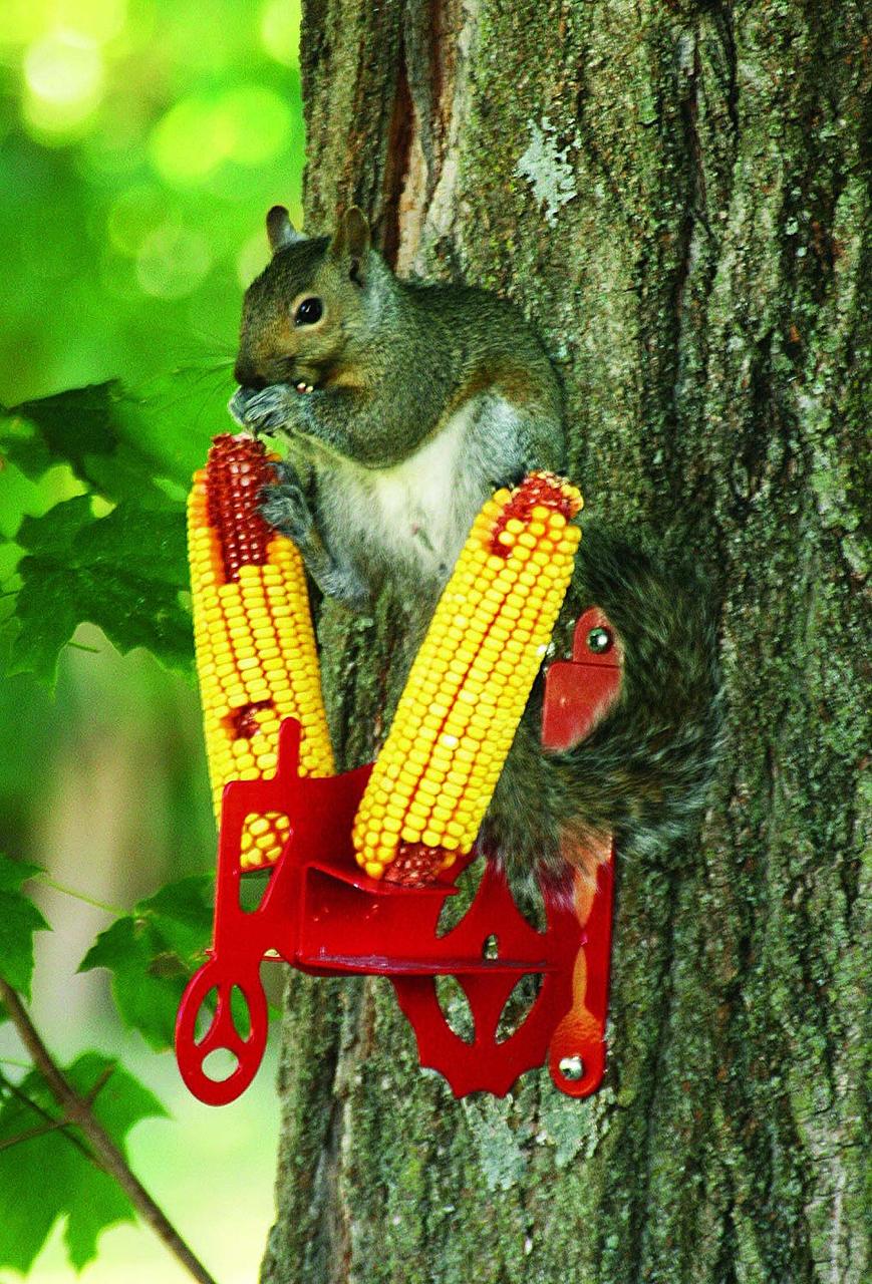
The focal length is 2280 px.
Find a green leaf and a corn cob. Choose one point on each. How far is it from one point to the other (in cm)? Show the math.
Green leaf: pixel (101, 583), depth ~ 99.1 cm
Corn cob: pixel (249, 634), depth ~ 89.6 cm
Offset across the image ~ 7.5 cm
Depth offset = 99.1 - 89.6 = 9.5 cm
Distance = sqrt(offset across the image**2 + depth offset**2) = sqrt(7.5**2 + 9.5**2) = 12.1 cm
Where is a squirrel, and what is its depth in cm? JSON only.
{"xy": [418, 494], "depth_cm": 96.5}
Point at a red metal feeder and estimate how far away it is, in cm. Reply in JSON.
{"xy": [407, 920], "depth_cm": 87.1}
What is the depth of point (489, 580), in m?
0.840
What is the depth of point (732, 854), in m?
0.944
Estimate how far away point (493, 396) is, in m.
0.951
